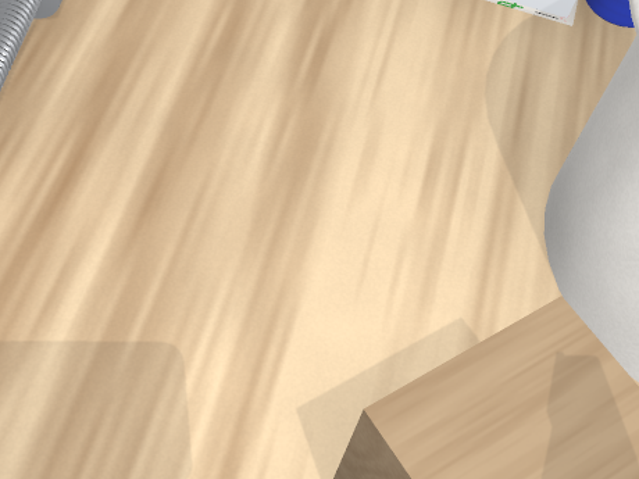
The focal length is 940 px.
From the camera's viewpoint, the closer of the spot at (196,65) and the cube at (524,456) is the cube at (524,456).
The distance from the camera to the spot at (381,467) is 15.9 cm.
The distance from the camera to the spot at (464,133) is 25.1 cm.
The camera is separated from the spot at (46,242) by 21.5 cm.
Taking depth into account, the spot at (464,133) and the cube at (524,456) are 11.5 cm apart.
